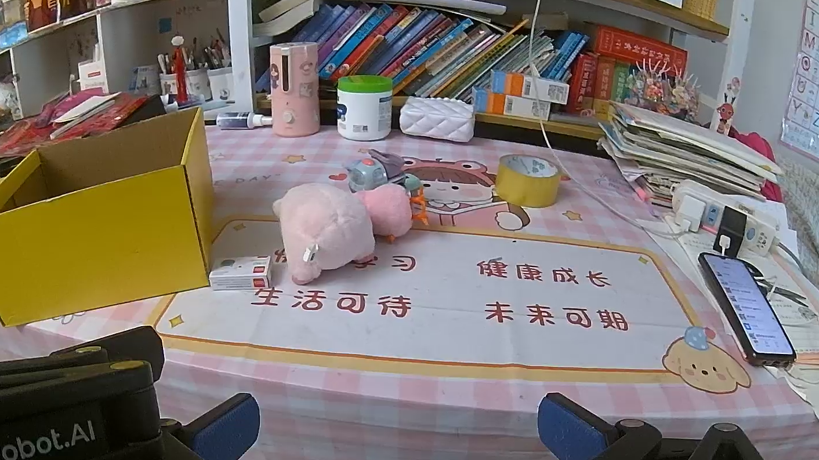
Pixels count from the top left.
<question>Compute the norm of the vector from the pink soft toy at pixel <326, 226> to the yellow cardboard box at pixel <97, 221>.</question>
<answer>19.5 cm</answer>
<question>Edge to edge, how wide is the pink soft toy at pixel <326, 226>?</question>
<answer>7.5 cm</answer>
<question>Would you say the pink soft toy at pixel <326, 226> or the white quilted case at pixel <423, 116> is farther from the camera?</question>
<answer>The white quilted case</answer>
<question>How far apart, point to point, are the pink bottle at pixel <294, 62> and the white quilted case at pixel <423, 116>?</question>
<answer>23.2 cm</answer>
<question>What's the camera depth reading for the yellow cardboard box?</question>
<answer>28.9 cm</answer>
